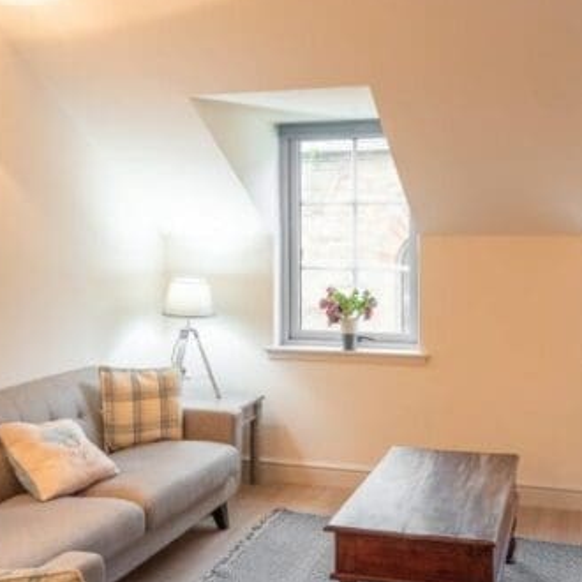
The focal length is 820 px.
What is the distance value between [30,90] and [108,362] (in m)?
1.48

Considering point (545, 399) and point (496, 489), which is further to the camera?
point (545, 399)

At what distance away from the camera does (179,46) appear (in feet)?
11.8

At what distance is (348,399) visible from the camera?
457 centimetres

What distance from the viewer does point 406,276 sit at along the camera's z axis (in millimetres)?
4664

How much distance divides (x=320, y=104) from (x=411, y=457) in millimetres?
1870

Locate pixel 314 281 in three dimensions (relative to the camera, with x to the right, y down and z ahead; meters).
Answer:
(0.14, -0.06, 4.87)

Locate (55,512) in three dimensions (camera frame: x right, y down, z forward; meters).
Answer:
(-0.85, 0.80, 3.06)

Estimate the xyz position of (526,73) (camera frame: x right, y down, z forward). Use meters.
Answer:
(0.97, -0.89, 3.27)

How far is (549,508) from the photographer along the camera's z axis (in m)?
4.17

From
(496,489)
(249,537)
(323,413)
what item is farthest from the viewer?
(323,413)

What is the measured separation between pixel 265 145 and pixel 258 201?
0.34m

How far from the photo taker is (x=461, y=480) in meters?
3.15

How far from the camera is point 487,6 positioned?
3.01m

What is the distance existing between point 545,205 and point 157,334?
239cm

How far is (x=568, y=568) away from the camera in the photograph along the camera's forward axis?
3427mm

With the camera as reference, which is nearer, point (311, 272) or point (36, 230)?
point (36, 230)

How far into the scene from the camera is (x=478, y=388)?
431cm

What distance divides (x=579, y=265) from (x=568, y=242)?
0.42 ft

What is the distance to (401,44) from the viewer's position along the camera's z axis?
3292 millimetres

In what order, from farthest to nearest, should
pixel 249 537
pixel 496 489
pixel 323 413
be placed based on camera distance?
1. pixel 323 413
2. pixel 249 537
3. pixel 496 489

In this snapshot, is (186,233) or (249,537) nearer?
(249,537)

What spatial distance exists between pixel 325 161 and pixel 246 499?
196 centimetres
